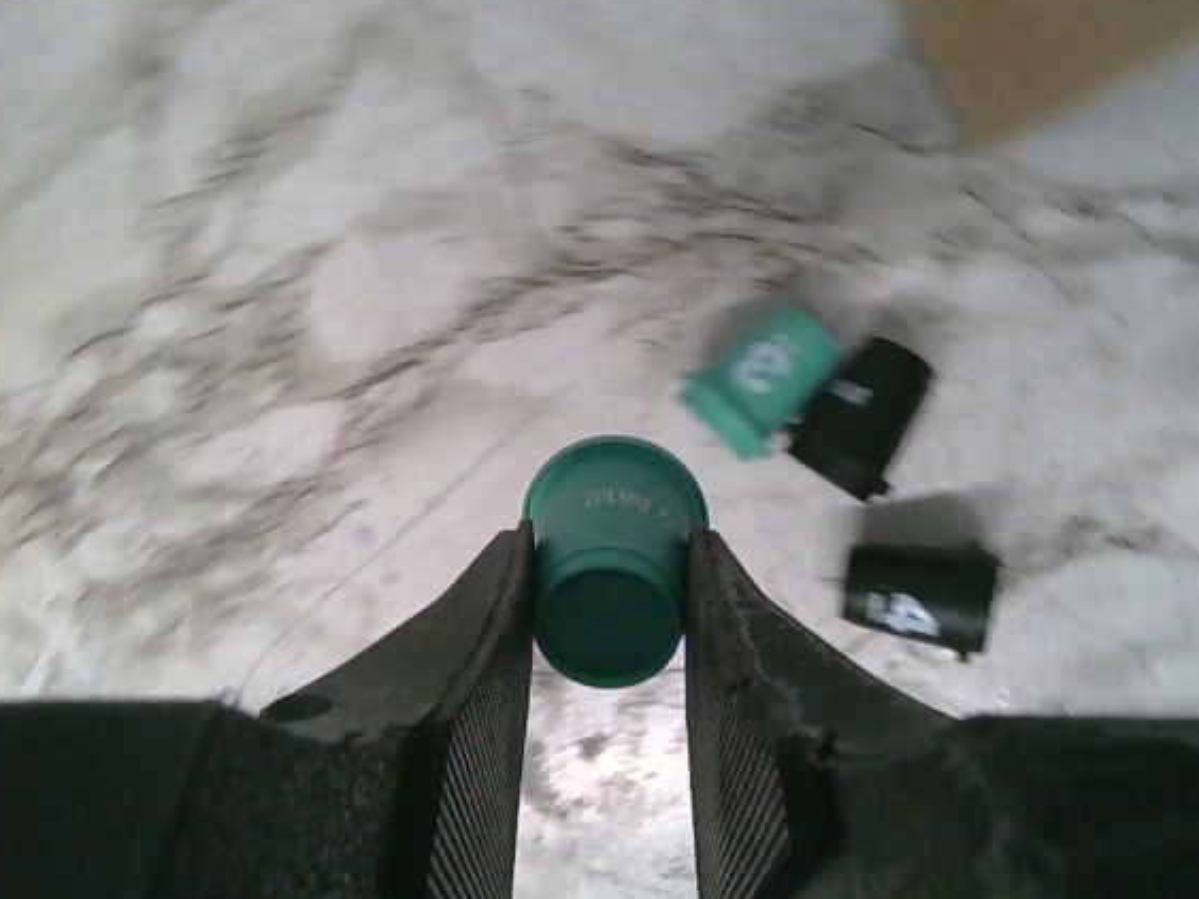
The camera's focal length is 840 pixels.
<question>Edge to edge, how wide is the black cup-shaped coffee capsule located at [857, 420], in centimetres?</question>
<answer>2.7 centimetres.</answer>
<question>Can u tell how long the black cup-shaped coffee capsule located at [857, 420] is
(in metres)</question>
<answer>0.044 metres.</answer>
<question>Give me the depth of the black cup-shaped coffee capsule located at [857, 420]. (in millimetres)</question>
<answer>240 millimetres.</answer>
